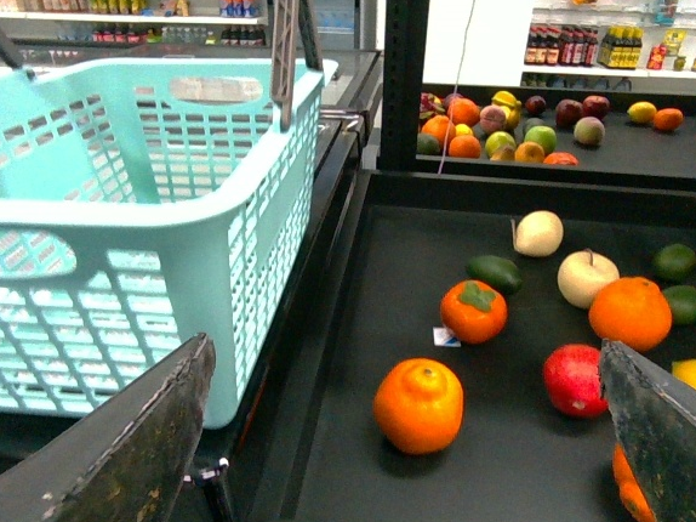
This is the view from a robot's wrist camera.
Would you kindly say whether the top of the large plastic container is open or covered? It is open.
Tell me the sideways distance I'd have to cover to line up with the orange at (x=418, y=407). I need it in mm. 46 mm right
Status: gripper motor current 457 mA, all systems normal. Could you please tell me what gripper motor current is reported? 457 mA
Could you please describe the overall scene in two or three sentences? The scene looks like a grocery store display, with assorted round fruits spread out on black surfaces. A light teal plastic basket with many holes stands on the left, and dark gripper fingers show at the lower edges. Shelves with bottles and other packaged goods are visible in the background.
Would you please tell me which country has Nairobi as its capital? Kenya
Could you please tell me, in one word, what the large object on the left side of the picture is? Basket
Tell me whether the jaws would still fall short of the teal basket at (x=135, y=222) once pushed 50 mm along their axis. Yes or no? Yes
